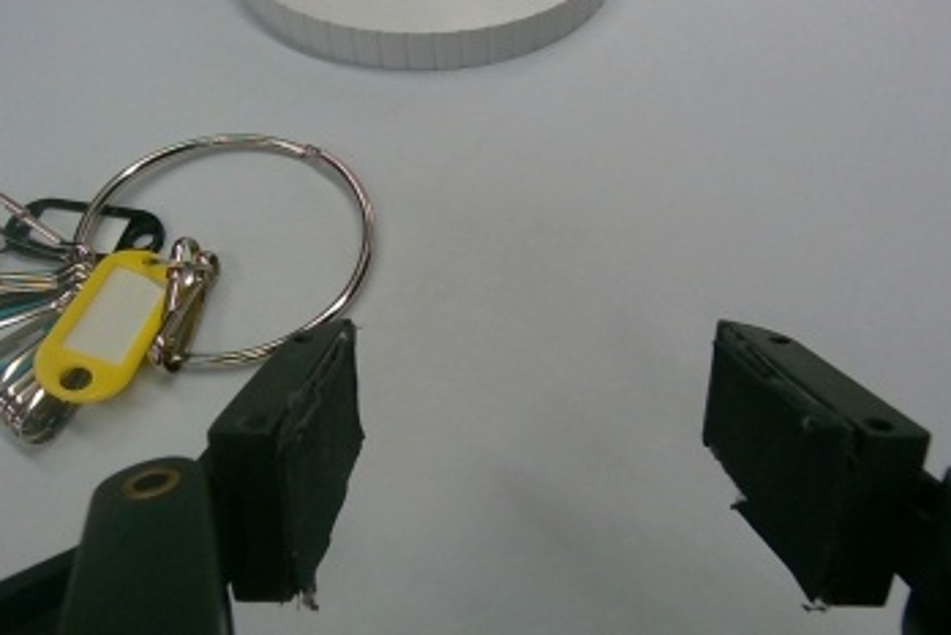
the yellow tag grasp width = 2 cm
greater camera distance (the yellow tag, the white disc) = The white disc
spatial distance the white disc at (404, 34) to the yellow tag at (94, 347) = 15 cm
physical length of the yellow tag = 5 cm
